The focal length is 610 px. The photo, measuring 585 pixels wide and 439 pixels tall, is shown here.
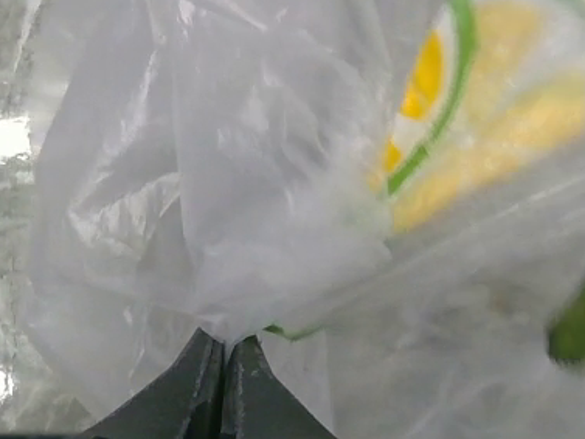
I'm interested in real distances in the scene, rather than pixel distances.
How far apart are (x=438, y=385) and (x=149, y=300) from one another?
0.158 metres

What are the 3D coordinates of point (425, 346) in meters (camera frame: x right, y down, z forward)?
(0.066, 0.064, 0.303)

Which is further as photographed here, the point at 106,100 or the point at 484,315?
the point at 484,315

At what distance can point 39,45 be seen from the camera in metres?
0.248

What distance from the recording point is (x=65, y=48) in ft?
0.816

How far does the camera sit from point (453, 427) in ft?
1.006

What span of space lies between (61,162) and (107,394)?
97 millimetres

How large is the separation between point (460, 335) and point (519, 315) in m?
0.032

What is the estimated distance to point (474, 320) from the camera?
307 millimetres

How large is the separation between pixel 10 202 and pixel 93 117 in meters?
0.049

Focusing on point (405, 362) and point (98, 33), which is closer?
point (98, 33)

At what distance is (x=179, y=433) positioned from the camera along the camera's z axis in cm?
8.0

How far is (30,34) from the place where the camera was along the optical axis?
247mm

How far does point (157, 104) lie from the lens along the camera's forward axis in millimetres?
236

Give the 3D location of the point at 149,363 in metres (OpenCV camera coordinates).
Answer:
(-0.058, 0.059, 0.241)

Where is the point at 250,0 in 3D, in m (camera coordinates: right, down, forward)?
(-0.017, -0.087, 0.248)

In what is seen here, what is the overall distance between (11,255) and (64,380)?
2.23 inches

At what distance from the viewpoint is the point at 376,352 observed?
29.5 cm

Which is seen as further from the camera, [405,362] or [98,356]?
[405,362]

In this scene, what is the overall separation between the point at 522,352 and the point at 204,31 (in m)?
0.220

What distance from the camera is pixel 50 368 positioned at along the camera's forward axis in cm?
24.5
